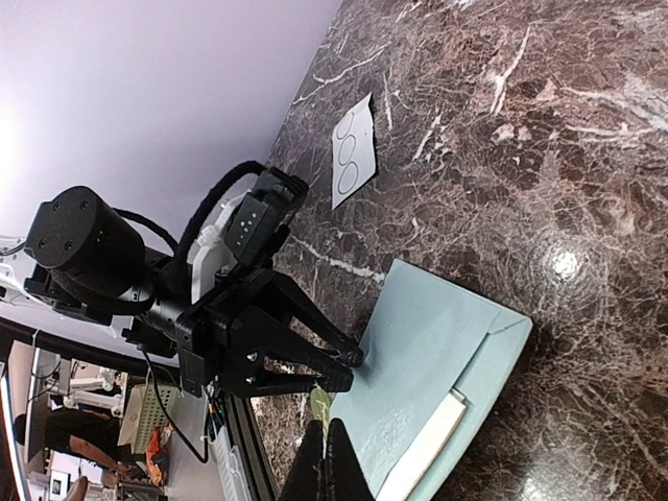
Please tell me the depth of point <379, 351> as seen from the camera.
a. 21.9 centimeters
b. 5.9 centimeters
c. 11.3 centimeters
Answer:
a
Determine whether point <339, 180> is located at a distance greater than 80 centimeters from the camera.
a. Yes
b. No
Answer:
b
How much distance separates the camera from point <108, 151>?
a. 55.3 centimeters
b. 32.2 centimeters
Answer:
a
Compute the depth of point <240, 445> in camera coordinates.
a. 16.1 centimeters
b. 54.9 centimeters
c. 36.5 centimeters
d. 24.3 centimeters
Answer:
c
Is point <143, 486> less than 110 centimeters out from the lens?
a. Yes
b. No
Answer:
b
